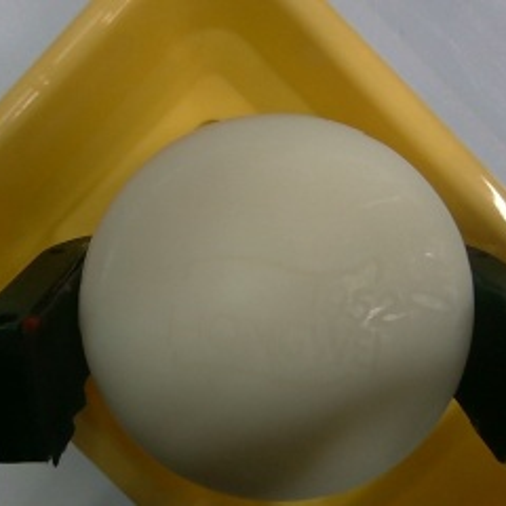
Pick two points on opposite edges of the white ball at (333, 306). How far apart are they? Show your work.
Physical size ≈ 6.4 cm
Edges: (81, 306), (471, 306)
Size in pixels = 471 - 81 = 390 px
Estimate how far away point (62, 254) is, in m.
0.091
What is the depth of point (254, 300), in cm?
6.6
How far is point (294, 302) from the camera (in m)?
0.066
